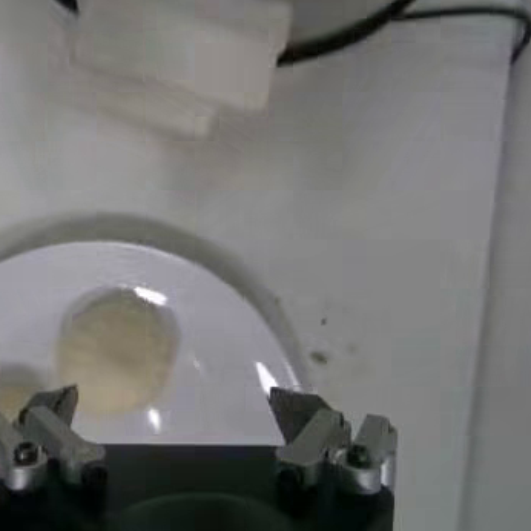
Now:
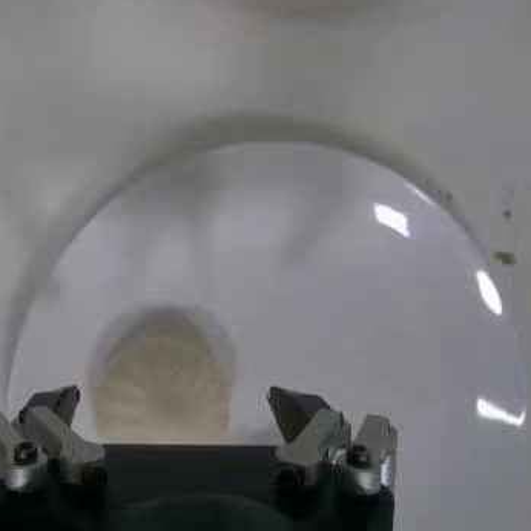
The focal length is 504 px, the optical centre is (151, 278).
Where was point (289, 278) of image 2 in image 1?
[130, 353]
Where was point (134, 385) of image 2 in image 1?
out of view
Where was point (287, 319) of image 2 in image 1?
[124, 388]
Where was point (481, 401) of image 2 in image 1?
hidden
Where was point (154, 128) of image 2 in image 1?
[31, 211]
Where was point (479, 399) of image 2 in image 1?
hidden
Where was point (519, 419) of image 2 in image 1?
hidden
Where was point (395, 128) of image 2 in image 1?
[239, 237]
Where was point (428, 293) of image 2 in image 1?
[248, 380]
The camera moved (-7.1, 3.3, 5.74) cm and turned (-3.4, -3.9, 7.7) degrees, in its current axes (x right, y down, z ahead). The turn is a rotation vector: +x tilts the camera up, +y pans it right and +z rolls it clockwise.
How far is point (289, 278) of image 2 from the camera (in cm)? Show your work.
In image 1: (130, 353)
Lens distortion: small
Corrected for the turn = (130, 353) rotated by (3.4, 3.9, -7.7) degrees = (172, 323)
Disparity in x = 172 - 289 = -117 px
Pixels from centre = 172 - 151 = 21 px
Depth = (focal length · move right - pixels from centre · move ahead) / disparity = (504 · (-7.1) - 21 · 5.74) / (-117) = (-3578.4 - 120.54) / (-117) = -3698.94 / (-117) = 31.6 cm
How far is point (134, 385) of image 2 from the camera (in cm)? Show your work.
In image 1: out of view, so can't triangulate
Depth ≈ 30.6 cm
